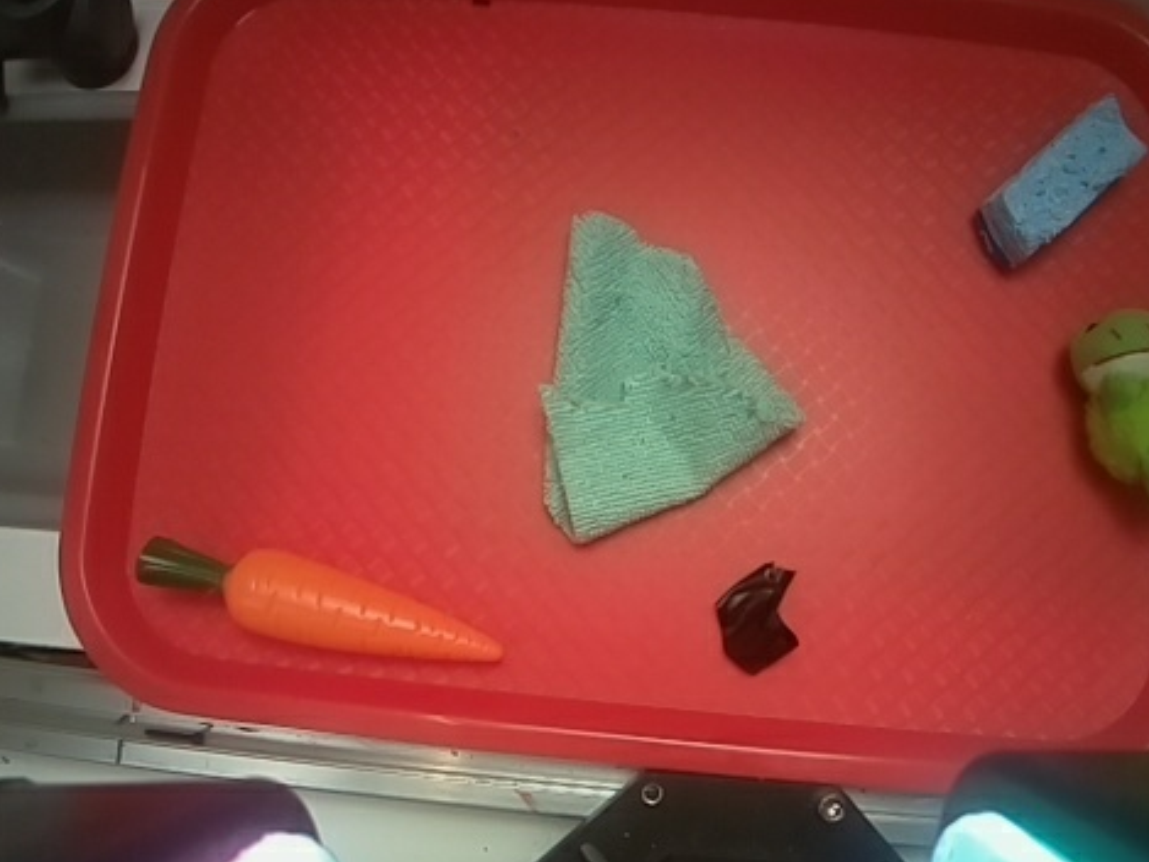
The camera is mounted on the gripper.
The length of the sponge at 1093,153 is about 0.07 m.
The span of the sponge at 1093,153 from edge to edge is 0.03 m.
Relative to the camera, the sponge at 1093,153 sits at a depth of 0.28 m.
